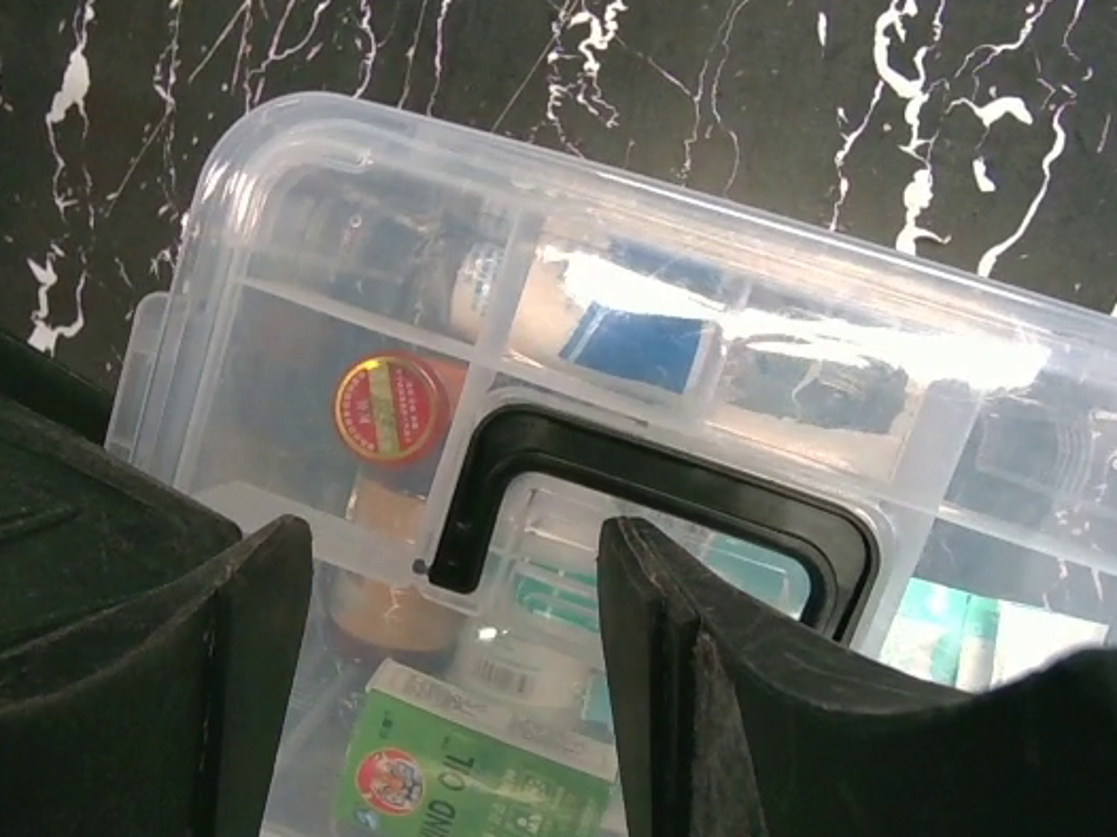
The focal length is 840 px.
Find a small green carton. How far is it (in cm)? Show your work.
Pixel: (485, 789)
Edge pixels: (354, 739), (597, 833)
Span in the image = √((597 − 354)² + (833 − 739)²) = 261 px
Physical span ≈ 5.4 cm
Depth = focal length × physical span ÷ span in the image = 840 × 5.4 ÷ 261 = 17.4 cm
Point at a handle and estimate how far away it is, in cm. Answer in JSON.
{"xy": [523, 438], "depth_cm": 15.9}
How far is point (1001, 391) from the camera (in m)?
0.147
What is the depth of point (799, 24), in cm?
26.6
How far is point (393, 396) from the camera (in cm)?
16.4
